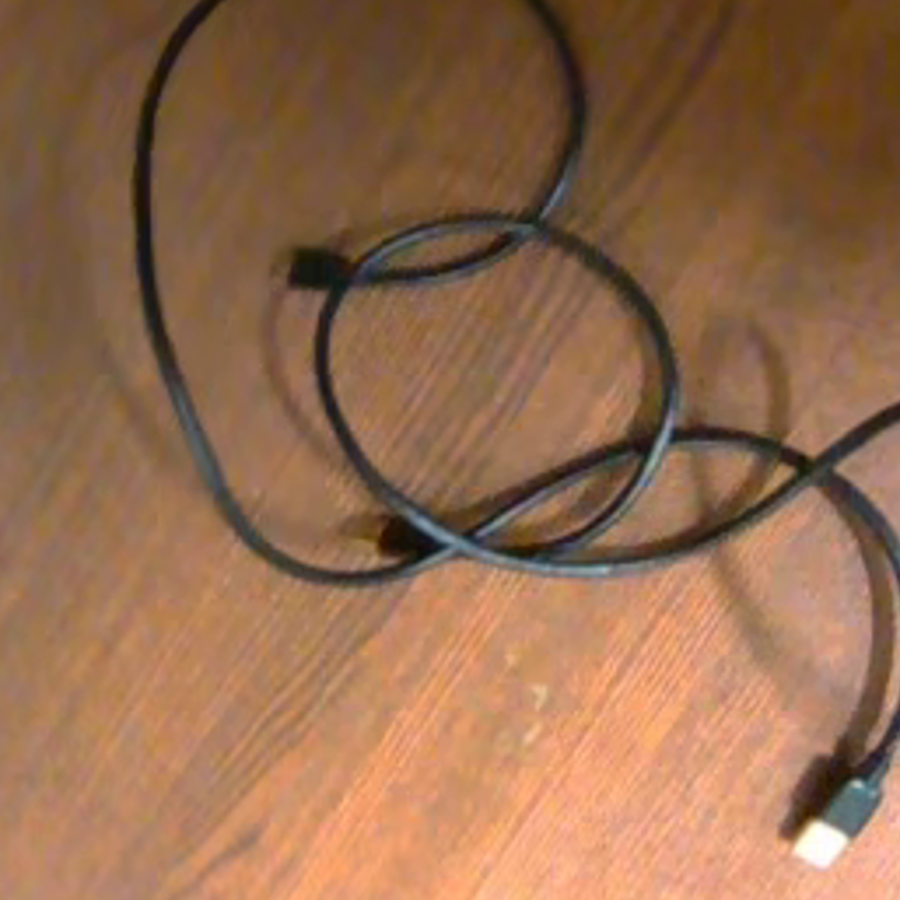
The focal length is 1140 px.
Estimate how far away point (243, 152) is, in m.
0.447
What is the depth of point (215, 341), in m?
0.445
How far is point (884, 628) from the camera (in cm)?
36.7
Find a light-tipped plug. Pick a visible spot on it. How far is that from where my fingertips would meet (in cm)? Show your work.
Where the fingertips would meet: at (369, 744), depth ≈ 9.5 cm
Light-tipped plug: at (852, 803), depth ≈ 36.4 cm
Ahead = object depth − fingertip depth = 36.4 − 9.5 = 26.9 cm
Right of the fingertips ≈ 15.5 cm
Down from the fingertips ≈ 11.9 cm
Distance = √(ahead² + right² + down²) = √(26.9² + 15.5² + 11.9²) = 33.2 cm
